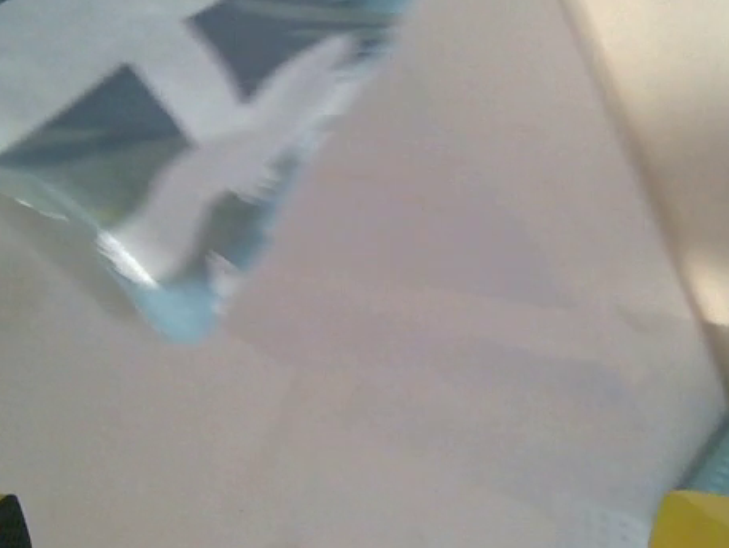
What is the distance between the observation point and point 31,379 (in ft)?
0.53

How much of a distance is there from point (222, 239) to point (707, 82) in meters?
0.28

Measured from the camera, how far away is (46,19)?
11.7cm

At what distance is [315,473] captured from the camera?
0.787 ft

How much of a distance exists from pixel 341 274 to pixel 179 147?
10.4 centimetres

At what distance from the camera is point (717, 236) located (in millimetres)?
426

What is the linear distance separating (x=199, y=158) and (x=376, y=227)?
0.11 m

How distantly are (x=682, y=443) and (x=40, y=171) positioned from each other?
21.97 inches

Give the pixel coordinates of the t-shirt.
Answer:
(136, 86)

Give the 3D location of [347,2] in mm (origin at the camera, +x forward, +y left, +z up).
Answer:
(180, 5, 77)

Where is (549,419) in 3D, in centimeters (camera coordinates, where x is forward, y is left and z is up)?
(36.9, -10.8, -8.5)

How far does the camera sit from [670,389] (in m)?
0.50

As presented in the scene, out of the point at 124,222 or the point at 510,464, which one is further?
the point at 510,464

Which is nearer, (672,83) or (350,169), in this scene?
(350,169)

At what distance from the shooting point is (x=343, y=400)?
0.807ft

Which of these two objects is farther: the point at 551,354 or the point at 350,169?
the point at 551,354

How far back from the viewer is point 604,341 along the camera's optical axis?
407 millimetres

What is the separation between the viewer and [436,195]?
0.890 feet
